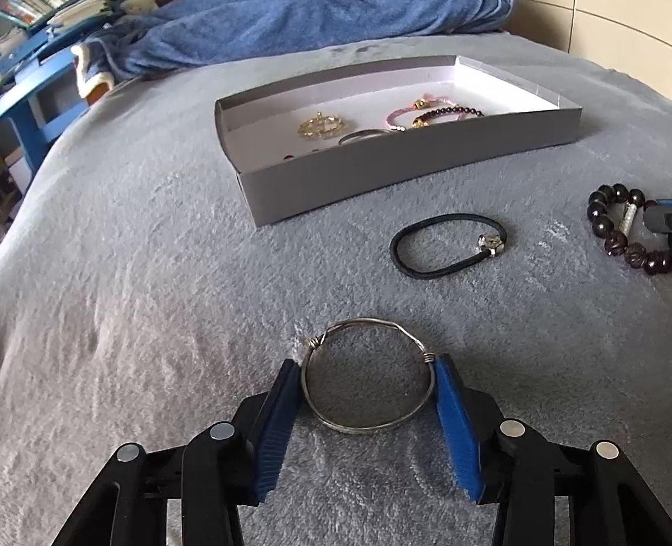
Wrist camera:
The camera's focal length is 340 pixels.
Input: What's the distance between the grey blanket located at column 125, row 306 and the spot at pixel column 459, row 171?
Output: About 0.220 m, straight-line.
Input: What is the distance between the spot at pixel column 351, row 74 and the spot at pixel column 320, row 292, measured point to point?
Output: Close to 0.276 m.
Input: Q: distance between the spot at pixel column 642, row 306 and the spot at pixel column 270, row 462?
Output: It comes to 0.173 m.
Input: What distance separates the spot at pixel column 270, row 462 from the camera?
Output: About 0.073 m from the camera.
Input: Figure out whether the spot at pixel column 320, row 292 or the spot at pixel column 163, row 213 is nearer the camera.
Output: Looks like the spot at pixel column 320, row 292.
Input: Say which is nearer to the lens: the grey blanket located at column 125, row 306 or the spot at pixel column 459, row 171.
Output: That would be the grey blanket located at column 125, row 306.
